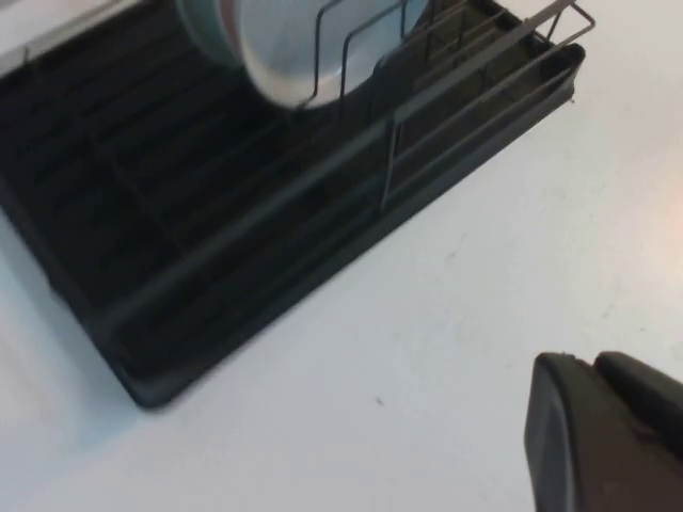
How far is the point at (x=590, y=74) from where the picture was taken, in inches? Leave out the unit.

20.7

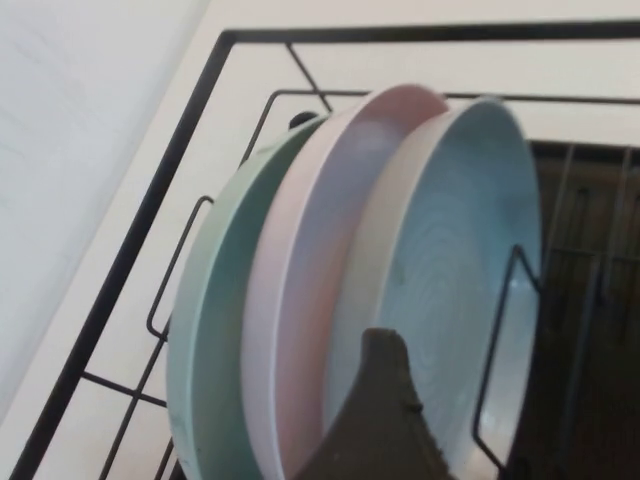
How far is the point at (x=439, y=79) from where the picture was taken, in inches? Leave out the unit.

19.0

